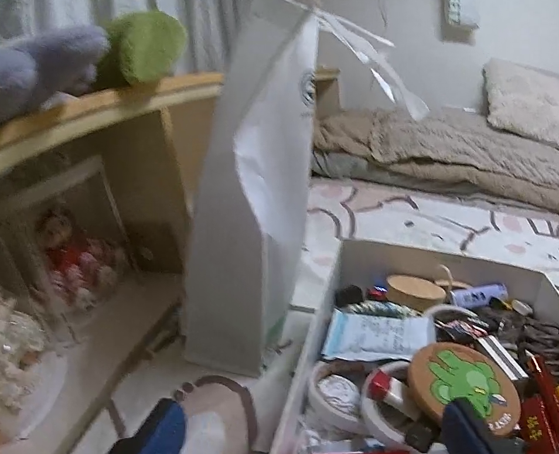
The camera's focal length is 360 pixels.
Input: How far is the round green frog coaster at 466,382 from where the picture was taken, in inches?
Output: Roughly 8.7 in.
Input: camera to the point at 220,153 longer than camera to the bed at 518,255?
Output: No.
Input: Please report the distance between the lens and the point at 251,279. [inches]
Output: Roughly 12.5 in.
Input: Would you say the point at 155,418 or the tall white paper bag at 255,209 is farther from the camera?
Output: The tall white paper bag at 255,209.
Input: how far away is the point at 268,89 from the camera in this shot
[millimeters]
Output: Roughly 297 mm.
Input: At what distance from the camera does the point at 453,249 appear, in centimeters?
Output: Roughly 61.7 cm.
